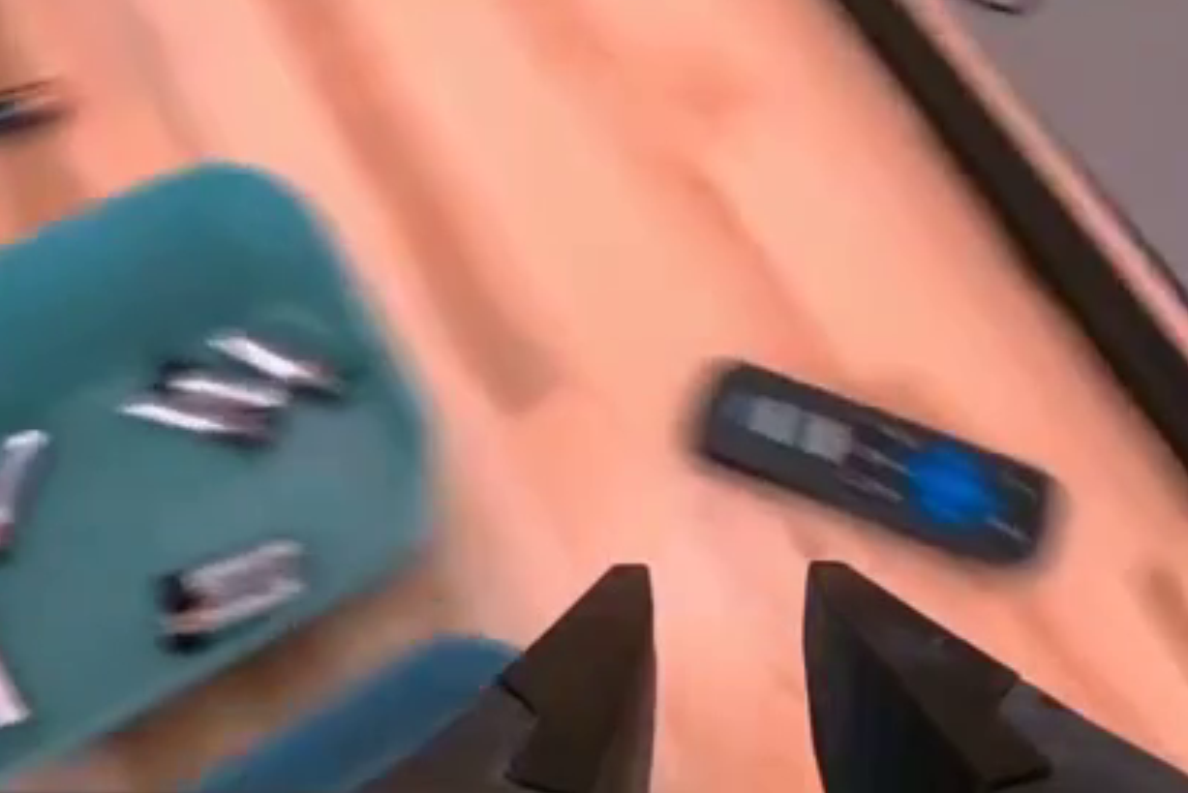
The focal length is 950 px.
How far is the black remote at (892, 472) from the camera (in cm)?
34.5
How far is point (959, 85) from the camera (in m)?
0.409
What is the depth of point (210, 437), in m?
0.356
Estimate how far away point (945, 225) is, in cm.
40.0
